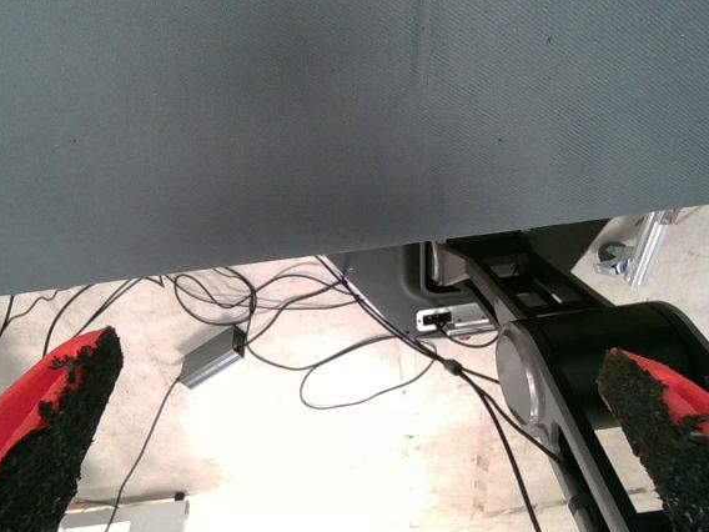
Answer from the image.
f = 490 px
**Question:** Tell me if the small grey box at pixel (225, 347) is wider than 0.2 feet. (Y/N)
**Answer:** Y

